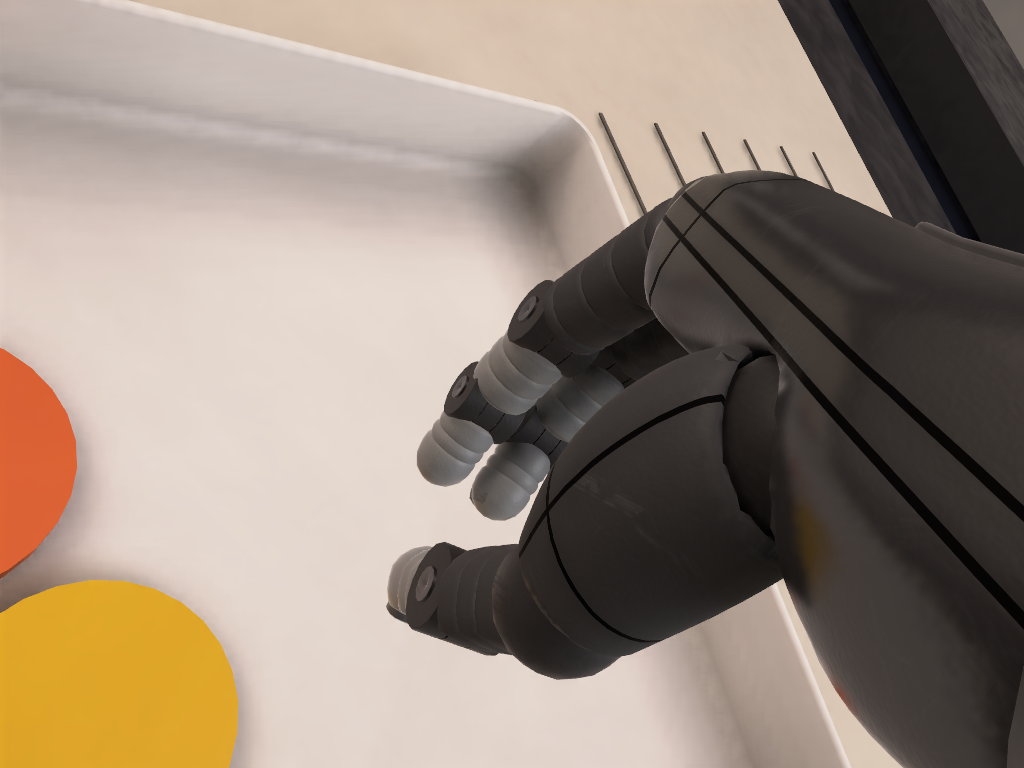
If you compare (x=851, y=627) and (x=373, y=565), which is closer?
(x=851, y=627)

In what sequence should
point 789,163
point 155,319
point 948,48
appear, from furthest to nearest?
point 948,48
point 789,163
point 155,319

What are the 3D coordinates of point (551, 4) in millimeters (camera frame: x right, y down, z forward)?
(24, -232, 499)

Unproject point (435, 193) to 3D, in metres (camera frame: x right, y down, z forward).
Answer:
(-0.033, -0.083, 0.353)

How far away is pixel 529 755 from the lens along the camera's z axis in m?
0.268

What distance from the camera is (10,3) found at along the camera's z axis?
8.68 inches

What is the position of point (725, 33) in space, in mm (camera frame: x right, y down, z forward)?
(173, -284, 661)

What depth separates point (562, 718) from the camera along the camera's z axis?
0.926 ft

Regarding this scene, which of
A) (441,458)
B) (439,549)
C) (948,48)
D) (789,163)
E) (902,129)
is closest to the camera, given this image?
(439,549)

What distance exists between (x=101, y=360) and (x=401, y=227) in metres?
0.135

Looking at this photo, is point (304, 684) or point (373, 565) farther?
point (373, 565)

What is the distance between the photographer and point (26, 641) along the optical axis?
189mm

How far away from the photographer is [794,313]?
77 millimetres

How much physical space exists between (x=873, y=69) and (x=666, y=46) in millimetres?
669

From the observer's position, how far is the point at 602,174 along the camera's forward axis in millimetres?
360

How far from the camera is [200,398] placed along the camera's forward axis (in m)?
0.248

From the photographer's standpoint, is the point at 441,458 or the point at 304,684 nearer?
the point at 441,458

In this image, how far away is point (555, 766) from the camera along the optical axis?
10.73 inches

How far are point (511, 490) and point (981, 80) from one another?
111.6 centimetres

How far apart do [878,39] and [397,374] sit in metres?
1.036

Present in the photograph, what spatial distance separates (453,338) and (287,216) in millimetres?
78

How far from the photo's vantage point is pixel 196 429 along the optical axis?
243mm

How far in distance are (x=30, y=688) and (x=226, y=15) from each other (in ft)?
0.850
